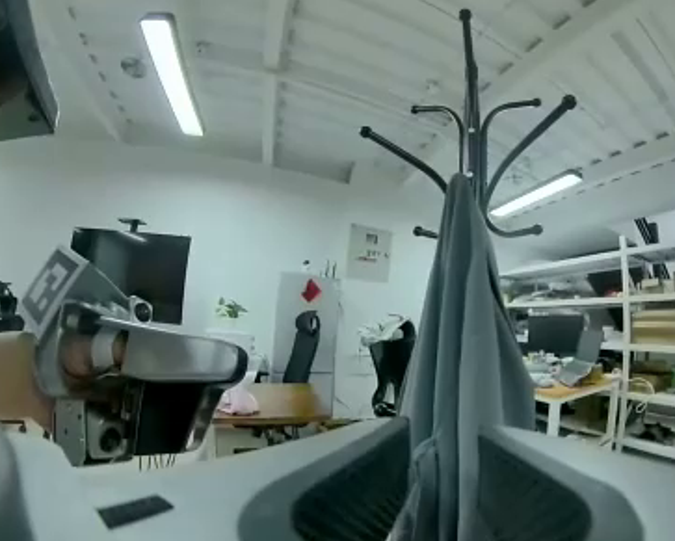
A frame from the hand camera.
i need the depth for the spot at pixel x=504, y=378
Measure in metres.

0.228

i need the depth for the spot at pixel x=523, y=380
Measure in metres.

0.223

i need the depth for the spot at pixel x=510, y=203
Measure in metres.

2.484

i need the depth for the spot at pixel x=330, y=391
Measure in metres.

2.483

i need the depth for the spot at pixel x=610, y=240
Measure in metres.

2.821

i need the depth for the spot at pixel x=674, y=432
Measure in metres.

0.976

